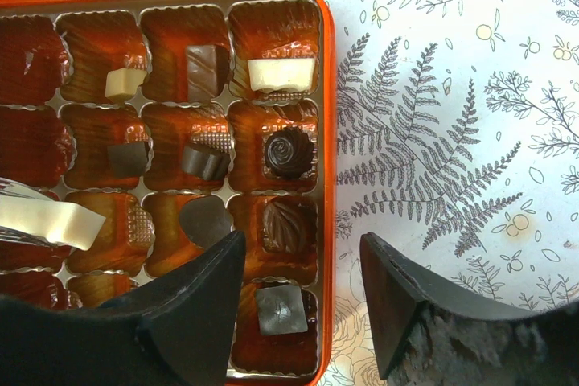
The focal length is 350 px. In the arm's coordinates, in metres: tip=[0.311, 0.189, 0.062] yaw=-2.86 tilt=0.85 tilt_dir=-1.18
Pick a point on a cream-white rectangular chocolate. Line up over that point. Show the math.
Cream-white rectangular chocolate: pixel (48, 223)
Going straight down, the gripper lands at: (312, 228)
Offset right in the picture ≈ -0.116 m
Offset up in the picture ≈ 0.006 m
Picture right, in the arm's axes = (cos(yaw), sin(yaw)) = (cos(-2.86), sin(-2.86)) = (-0.961, -0.278)
Picture up, in the arm's axes = (-sin(yaw), cos(yaw)) = (0.278, -0.961)
Move = offset right · picture right + offset up · picture up = -0.116 · (-0.961, -0.278) + 0.006 · (0.278, -0.961) = (0.113, 0.026) m
Target = tip + move = (0.311, 0.189) + (0.113, 0.026) = (0.424, 0.215) m
Distance to move = √(0.113² + 0.026²) = 0.116 m
Already lined up (within 0.02 m)? 0.116 ≥ 0.02, so no
